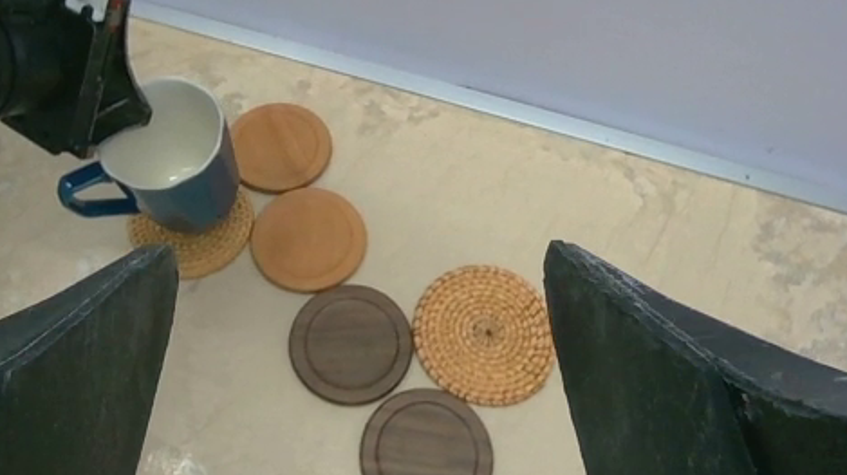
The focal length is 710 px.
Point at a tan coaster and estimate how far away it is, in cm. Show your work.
Pixel: (484, 344)
Edge pixels: (484, 266), (484, 403)
Apparent size = 403 - 266 = 137 px
Actual size ≈ 10.5 cm
Depth = focal length × actual size / apparent size = 710 × 10.5 / 137 = 54.4 cm
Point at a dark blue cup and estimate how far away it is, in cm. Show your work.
Pixel: (172, 167)
Edge pixels: (120, 134), (217, 221)
Apparent size = √((217 - 120)² + (221 - 134)²) = 130 px
Actual size ≈ 9.6 cm
Depth = focal length × actual size / apparent size = 710 × 9.6 / 130 = 52.4 cm
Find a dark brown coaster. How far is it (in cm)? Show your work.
Pixel: (428, 456)
Edge pixels: (362, 459), (492, 459)
Apparent size = 492 - 362 = 130 px
Actual size ≈ 8.8 cm
Depth = focal length × actual size / apparent size = 710 × 8.8 / 130 = 48.1 cm
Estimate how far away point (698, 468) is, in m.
0.081
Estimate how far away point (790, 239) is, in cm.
58.5
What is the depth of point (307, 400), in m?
0.503
